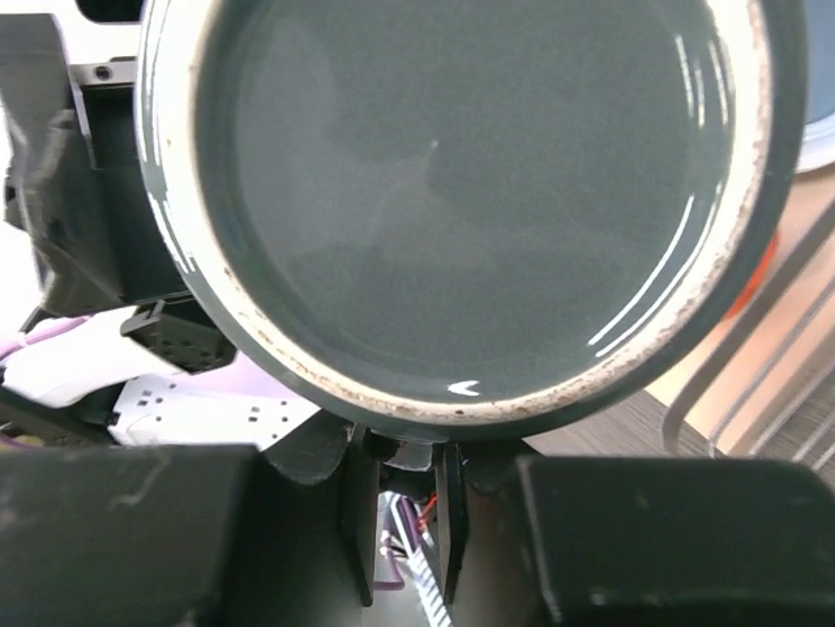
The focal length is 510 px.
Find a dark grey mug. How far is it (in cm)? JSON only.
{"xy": [462, 216], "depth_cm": 7.6}
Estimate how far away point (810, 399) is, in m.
0.295
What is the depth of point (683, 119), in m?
0.071
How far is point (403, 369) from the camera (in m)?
0.082
